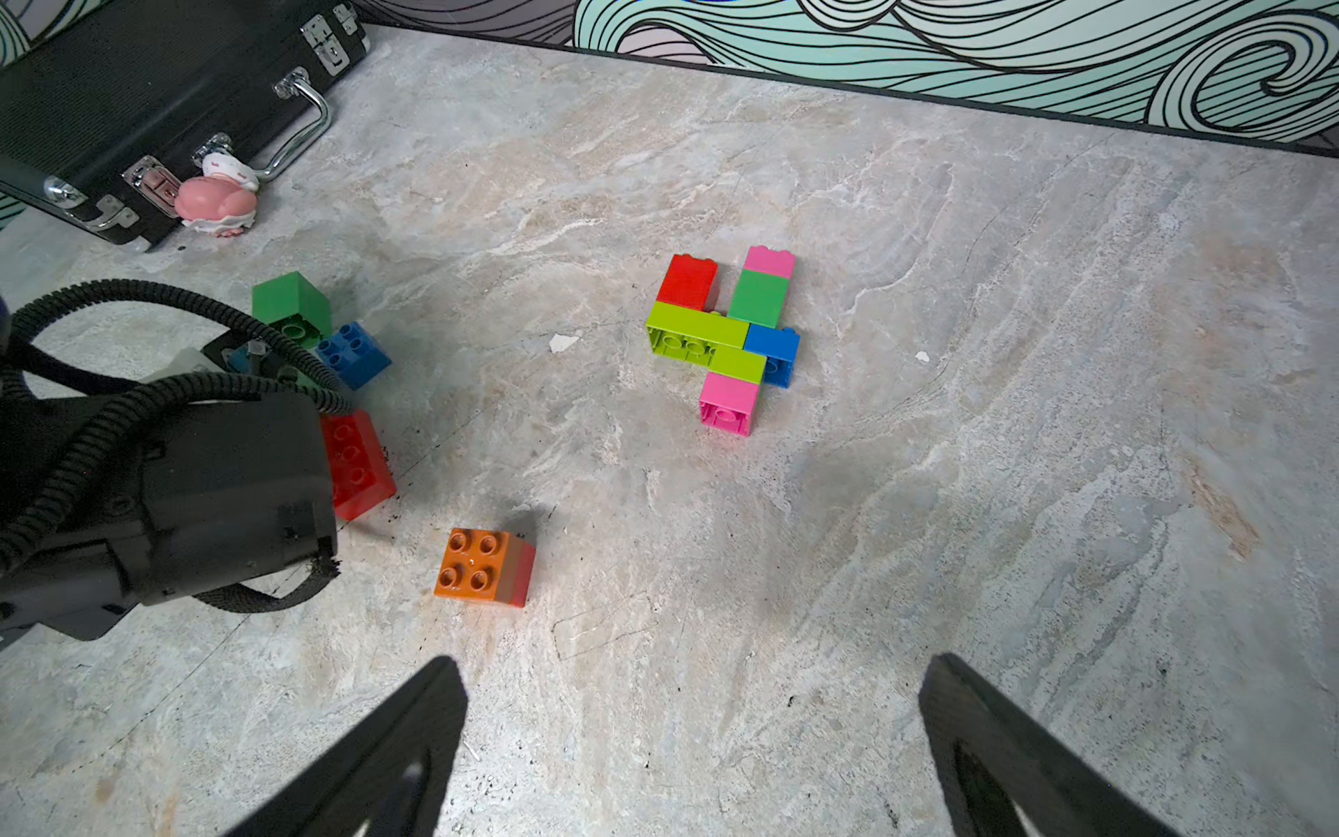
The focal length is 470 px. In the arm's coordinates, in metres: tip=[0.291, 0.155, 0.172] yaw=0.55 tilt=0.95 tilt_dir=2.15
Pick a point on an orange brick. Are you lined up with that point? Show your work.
Orange brick: pixel (490, 559)
Going straight down, the gripper lands at: (699, 679)
Offset right in the picture: about -0.104 m
Offset up in the picture: about 0.049 m
Picture right, in the arm's axes = (cos(yaw), sin(yaw)) = (cos(0.55), sin(0.55)) = (0.853, 0.523)
Picture up, in the arm's axes = (-sin(yaw), cos(yaw)) = (-0.523, 0.853)
Move = offset right * picture right + offset up * picture up = -0.104 * (0.853, 0.523) + 0.049 * (-0.523, 0.853) = (-0.114, -0.013) m
New position = tip + move = (0.291, 0.155) + (-0.114, -0.013) = (0.177, 0.142) m
Length of the move = sqrt((-0.114)^2 + (-0.013)^2) = 0.115 m
Lined up (within 0.02 m)? 0.115 >= 0.02, so no
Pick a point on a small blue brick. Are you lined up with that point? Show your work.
Small blue brick: pixel (351, 353)
Going straight down, the gripper lands at: (699, 679)
Offset right in the picture: about -0.236 m
Offset up in the picture: about 0.181 m
Picture right, in the arm's axes = (cos(yaw), sin(yaw)) = (cos(0.55), sin(0.55)) = (0.853, 0.523)
Picture up, in the arm's axes = (-sin(yaw), cos(yaw)) = (-0.523, 0.853)
Move = offset right * picture right + offset up * picture up = -0.236 * (0.853, 0.523) + 0.181 * (-0.523, 0.853) = (-0.296, 0.031) m
New position = tip + move = (0.291, 0.155) + (-0.296, 0.031) = (-0.005, 0.186) m
Length of the move = sqrt((-0.296)^2 + 0.031^2) = 0.298 m
Lined up (within 0.02 m)? 0.298 >= 0.02, so no
